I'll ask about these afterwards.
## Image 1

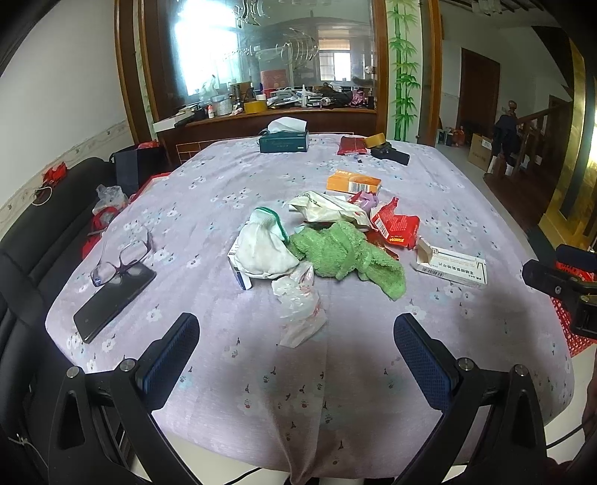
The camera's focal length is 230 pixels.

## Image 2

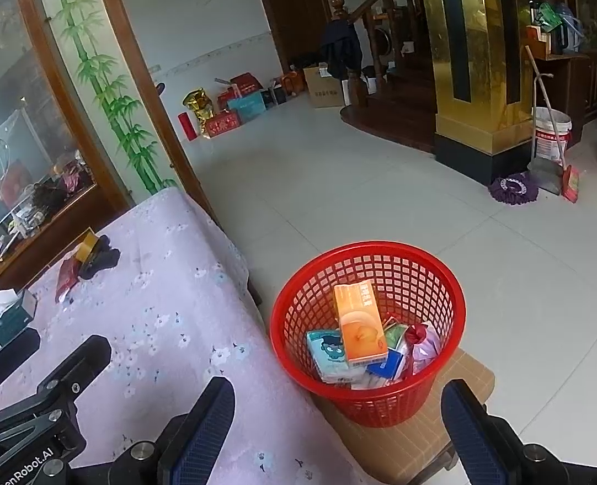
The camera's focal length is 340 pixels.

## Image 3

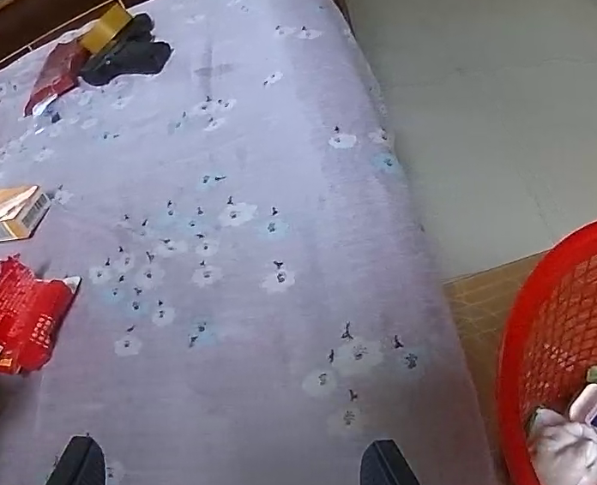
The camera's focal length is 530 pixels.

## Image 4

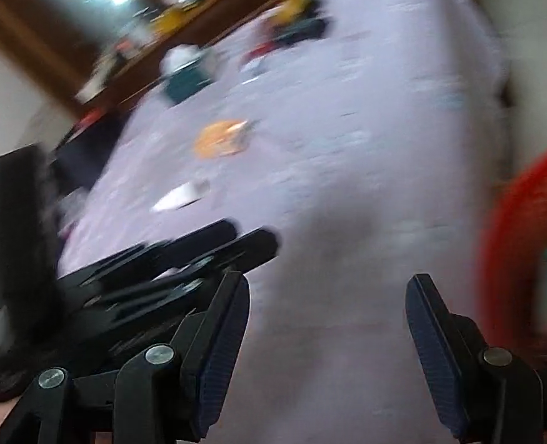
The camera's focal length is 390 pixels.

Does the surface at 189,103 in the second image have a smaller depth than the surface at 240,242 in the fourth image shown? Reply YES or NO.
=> NO
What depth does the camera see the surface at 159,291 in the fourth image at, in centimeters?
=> 17.9
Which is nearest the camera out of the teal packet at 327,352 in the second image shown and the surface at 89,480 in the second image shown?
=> surface at 89,480 in the second image shown
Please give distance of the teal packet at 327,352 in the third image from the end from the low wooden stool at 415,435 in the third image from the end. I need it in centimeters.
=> 16.9
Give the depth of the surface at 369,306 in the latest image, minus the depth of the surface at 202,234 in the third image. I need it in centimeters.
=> -8.1
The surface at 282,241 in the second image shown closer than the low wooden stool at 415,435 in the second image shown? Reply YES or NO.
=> NO
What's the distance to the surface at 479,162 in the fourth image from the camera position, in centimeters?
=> 30.5
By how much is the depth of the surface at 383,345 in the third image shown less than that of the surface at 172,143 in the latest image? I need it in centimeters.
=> 48.3
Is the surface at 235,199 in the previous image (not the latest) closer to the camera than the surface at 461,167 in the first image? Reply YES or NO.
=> YES
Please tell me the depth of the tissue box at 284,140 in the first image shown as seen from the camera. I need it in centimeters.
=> 63.2
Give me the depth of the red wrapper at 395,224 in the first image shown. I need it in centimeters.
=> 33.8
